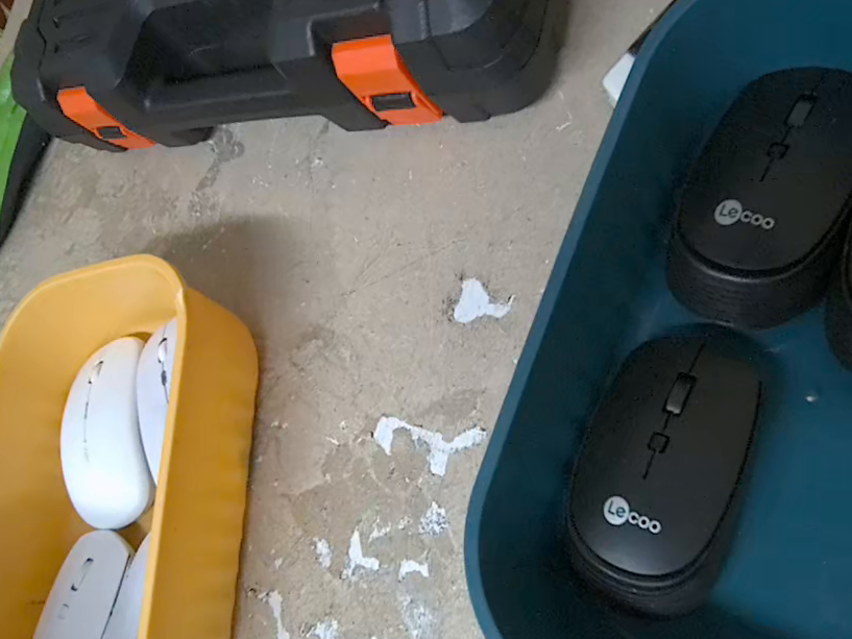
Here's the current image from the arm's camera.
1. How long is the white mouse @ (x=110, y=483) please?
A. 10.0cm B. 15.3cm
A
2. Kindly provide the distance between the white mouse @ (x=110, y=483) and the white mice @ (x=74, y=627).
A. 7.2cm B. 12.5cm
A
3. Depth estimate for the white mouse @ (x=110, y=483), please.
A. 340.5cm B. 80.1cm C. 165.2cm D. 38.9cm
D
